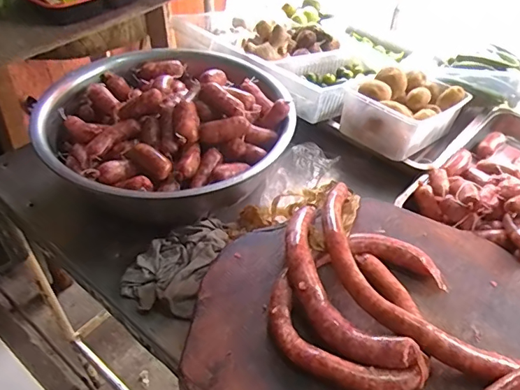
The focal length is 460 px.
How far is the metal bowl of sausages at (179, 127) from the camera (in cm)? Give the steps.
Endpoints: (29, 130), (295, 130)
Physical span ≈ 40.8 cm
Apparent span = 295 - 29 = 266 px
Distance = focal length * physical span / apparent span = 460 * 40.8 / 266 = 70.6 cm
